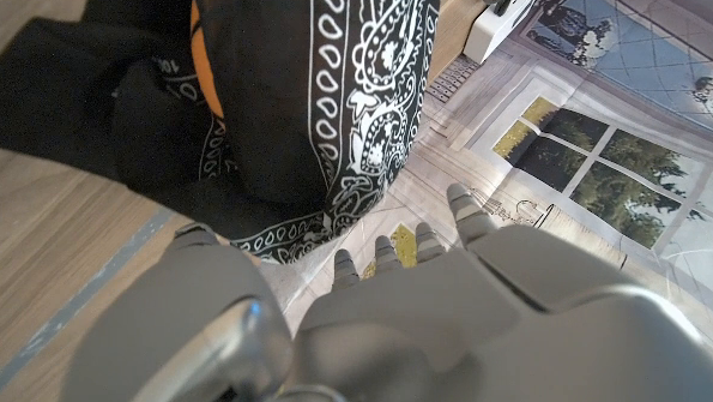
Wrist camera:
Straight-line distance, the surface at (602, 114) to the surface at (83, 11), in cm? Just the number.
65.8

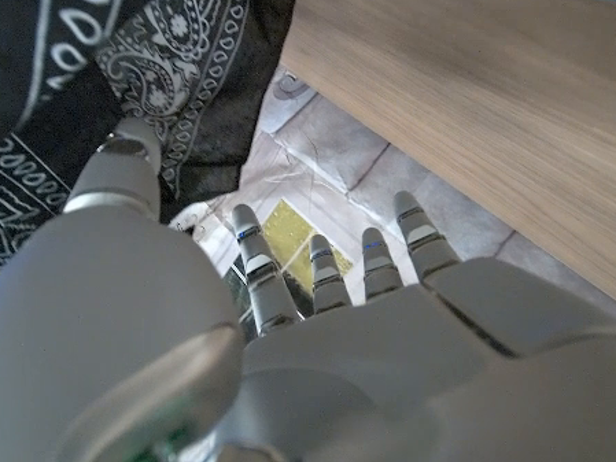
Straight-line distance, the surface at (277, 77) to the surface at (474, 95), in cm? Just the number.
41.9

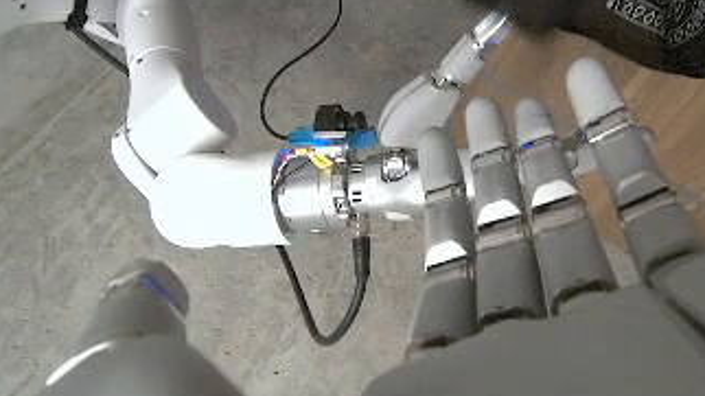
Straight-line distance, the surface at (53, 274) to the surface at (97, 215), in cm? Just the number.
9.6

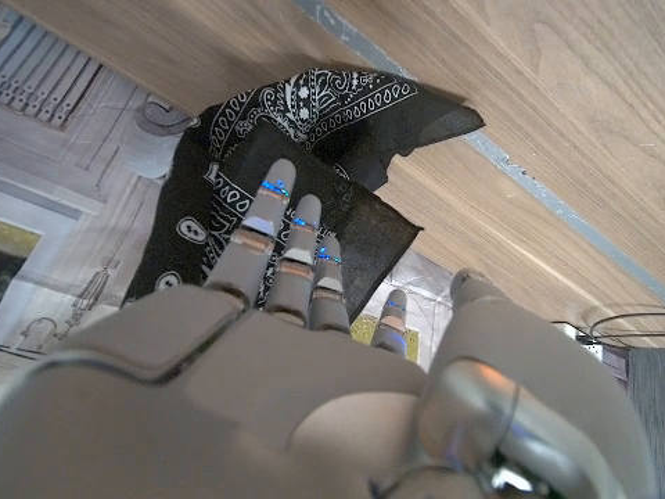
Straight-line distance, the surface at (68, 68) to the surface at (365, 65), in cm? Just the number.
41.8

